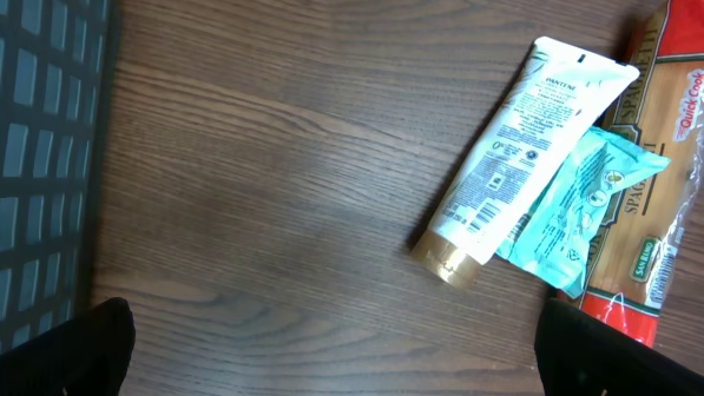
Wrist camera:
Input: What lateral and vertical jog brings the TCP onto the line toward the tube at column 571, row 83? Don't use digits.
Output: right one hundred eighty-four millimetres, up fifteen millimetres
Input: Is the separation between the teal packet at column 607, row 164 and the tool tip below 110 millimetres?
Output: no
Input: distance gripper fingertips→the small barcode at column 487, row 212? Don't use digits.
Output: two hundred ten millimetres
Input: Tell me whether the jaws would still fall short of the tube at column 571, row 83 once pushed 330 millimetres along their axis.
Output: no
